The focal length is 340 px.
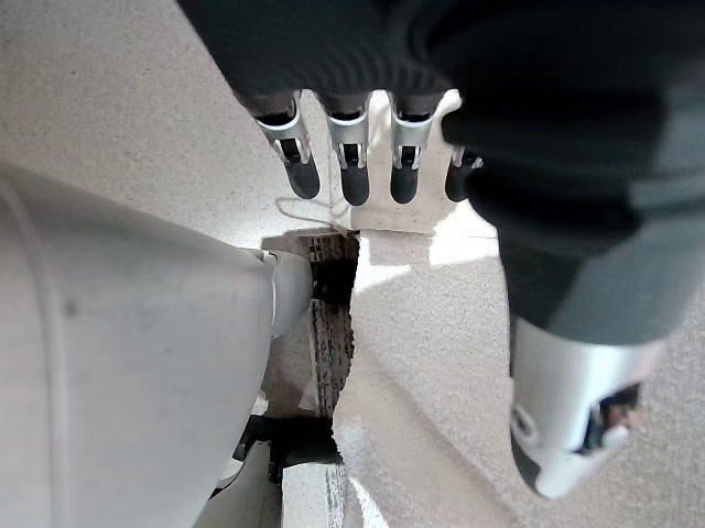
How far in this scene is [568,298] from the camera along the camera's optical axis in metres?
0.065

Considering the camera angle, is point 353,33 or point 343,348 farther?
point 343,348

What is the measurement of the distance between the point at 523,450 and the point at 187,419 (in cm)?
10.7

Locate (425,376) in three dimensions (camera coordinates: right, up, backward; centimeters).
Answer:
(4.7, -6.7, -24.8)

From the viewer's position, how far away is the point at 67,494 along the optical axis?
0.268ft

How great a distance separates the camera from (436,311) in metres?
0.254

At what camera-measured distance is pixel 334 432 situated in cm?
26.9

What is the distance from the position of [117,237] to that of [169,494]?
8.6 centimetres

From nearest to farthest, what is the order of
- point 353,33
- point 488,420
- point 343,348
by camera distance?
point 353,33
point 488,420
point 343,348

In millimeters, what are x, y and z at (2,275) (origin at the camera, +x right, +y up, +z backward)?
(-78, 2, -75)

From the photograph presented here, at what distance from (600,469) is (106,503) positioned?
8.51 inches

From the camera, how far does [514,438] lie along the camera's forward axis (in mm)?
89

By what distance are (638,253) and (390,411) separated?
226mm

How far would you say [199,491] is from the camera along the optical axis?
13.3 centimetres

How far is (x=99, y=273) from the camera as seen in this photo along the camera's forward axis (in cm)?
9.3

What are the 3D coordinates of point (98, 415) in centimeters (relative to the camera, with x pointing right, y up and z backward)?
(-6.8, -3.4, -8.9)

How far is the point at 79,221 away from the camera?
0.311 ft

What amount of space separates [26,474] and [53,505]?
0.036 feet

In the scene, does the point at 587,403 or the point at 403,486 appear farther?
the point at 403,486

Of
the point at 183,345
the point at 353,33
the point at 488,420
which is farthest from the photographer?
the point at 488,420

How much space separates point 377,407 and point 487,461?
0.085 m

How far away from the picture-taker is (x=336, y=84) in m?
0.079

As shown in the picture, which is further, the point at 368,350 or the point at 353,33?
the point at 368,350
